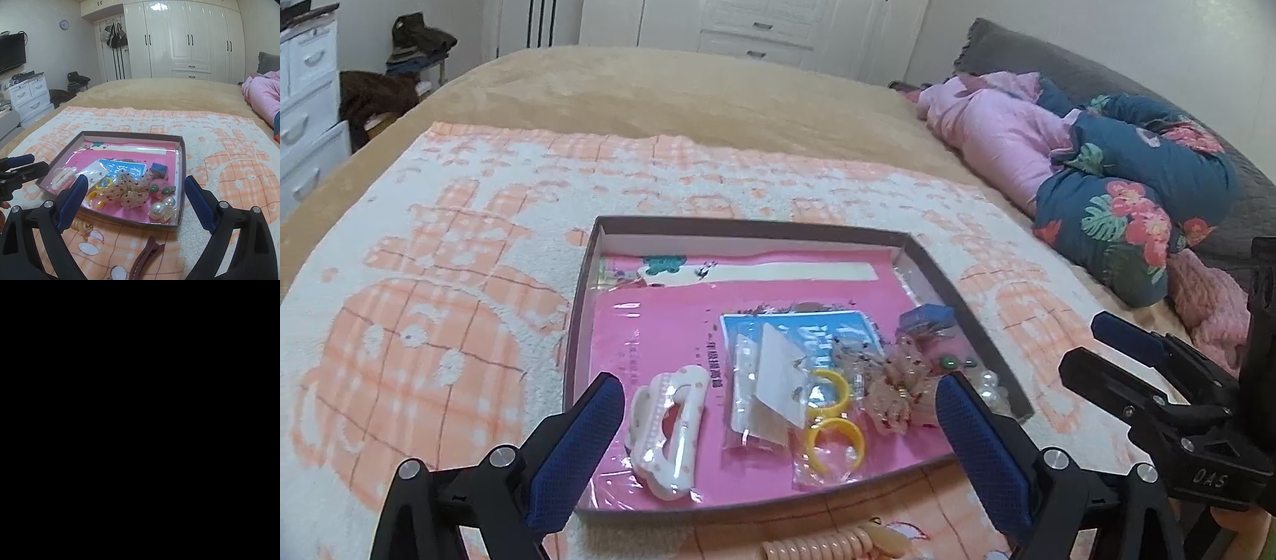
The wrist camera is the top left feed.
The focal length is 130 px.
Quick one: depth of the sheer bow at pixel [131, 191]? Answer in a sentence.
Its depth is about 8.3 inches.
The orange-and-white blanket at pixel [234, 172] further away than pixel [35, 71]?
Nope.
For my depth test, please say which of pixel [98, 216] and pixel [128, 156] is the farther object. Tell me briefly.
Pixel [128, 156].
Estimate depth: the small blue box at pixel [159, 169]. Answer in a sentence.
The depth is 9.1 inches.
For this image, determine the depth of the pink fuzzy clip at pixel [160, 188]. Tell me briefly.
About 8.3 inches.
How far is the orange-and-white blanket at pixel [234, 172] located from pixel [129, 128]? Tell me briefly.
Around 13.6 inches.
